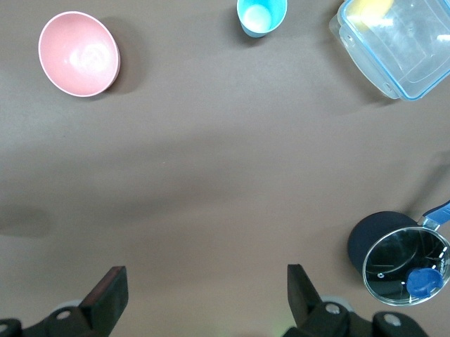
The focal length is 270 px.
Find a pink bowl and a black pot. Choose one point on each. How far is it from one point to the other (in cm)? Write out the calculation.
Pink bowl: pixel (79, 53), depth ≈ 49.3 cm
Black pot: pixel (365, 242), depth ≈ 52.7 cm
Difference in the image plane ≈ 64.7 cm
Depth difference = 52.7 - 49.3 = 3.4 cm
Total distance = √(difference in the image plane² + depth difference²) = √(64.7² + 3.4²) = 64.8 cm
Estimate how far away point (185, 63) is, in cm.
50.6
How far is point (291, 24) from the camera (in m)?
0.487
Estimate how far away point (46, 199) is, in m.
0.579
